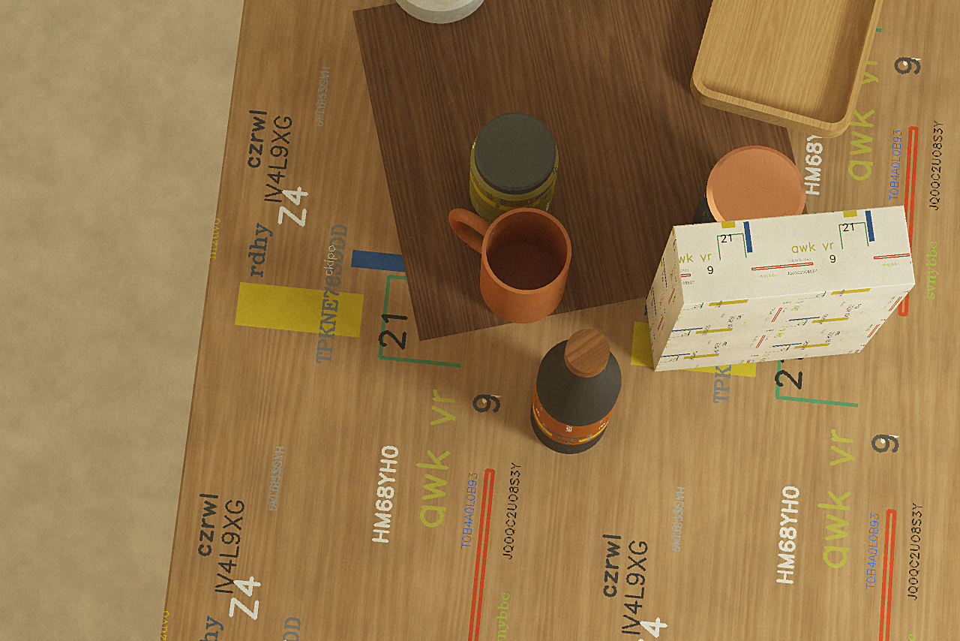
The z-distance from the camera to the point at (885, 209) is 159 cm.
The distance of the box @ (777, 287) from the mug @ (518, 260) is about 28 cm.
Between the point at (713, 6) and the point at (135, 379), the more distant from the lens is the point at (135, 379).
In this image, the depth of the point at (418, 340) is roughly 178 cm.
The jar @ (512, 166) lies at roughly 171 cm from the camera.
Taking depth into account, the jar @ (512, 166) and the bottle @ (575, 392) are 20 cm apart.
